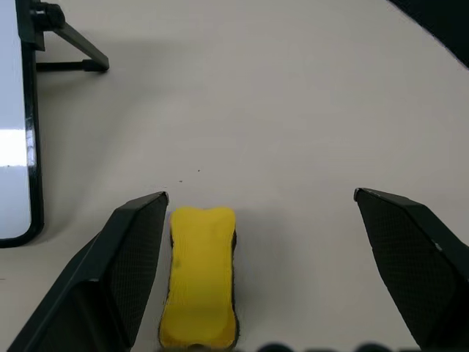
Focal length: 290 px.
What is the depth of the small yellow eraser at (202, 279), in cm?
13.8
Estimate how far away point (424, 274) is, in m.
0.067
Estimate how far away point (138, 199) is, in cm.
9.2
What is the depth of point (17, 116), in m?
0.159
